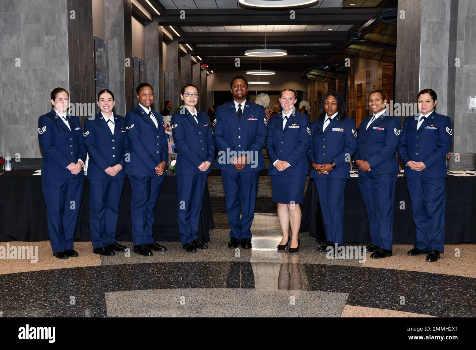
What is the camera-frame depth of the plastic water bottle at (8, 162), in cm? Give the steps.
Edge pixels: (7, 153), (8, 170)
True size parallel to the image plane ≈ 21.8 cm
Size in the image = sqrt((8 - 7)^2 + (170 - 153)^2) = 17 px
Focal length ≈ 480 px
Depth = focal length * true size / size in the image = 480 * 21.8 / 17 = 615.5 cm
